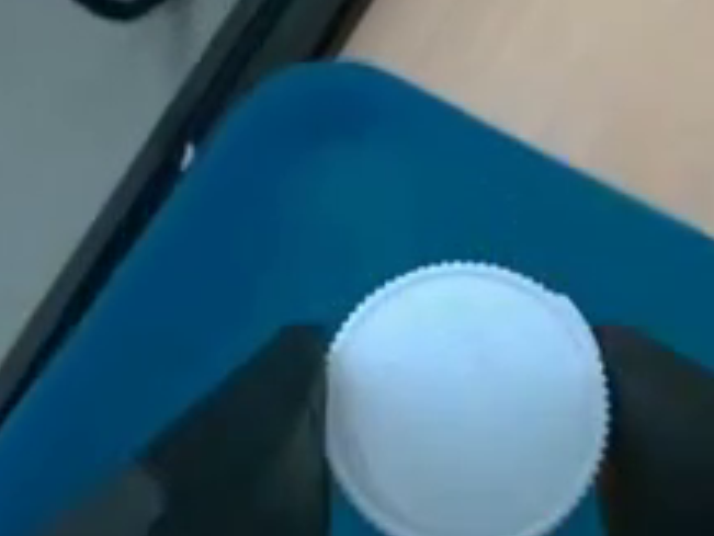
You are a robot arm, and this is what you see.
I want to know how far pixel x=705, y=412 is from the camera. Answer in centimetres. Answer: 8.3 centimetres
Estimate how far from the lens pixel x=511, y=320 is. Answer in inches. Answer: 3.7 inches
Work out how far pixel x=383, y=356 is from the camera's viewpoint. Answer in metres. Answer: 0.095 metres
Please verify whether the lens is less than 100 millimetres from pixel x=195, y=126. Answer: no
